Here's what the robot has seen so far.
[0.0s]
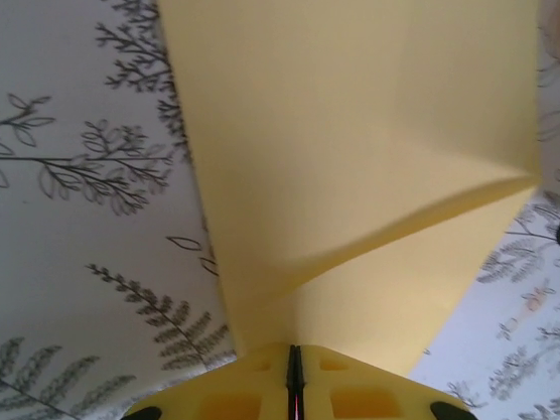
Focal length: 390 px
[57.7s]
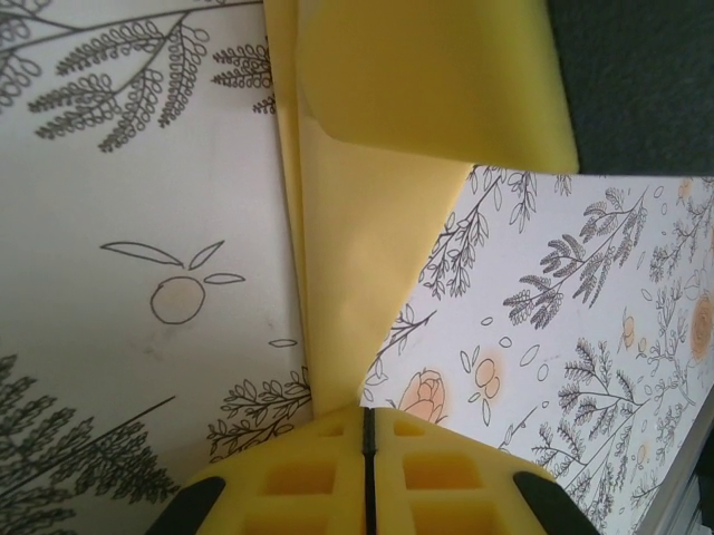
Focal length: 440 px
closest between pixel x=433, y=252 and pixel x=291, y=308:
Pixel x=291, y=308
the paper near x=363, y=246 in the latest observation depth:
8.5 centimetres
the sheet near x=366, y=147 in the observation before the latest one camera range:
9.7 centimetres
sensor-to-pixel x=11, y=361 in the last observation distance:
5.8 centimetres
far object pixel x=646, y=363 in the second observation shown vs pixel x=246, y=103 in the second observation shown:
Pixel x=646, y=363 in the second observation shown
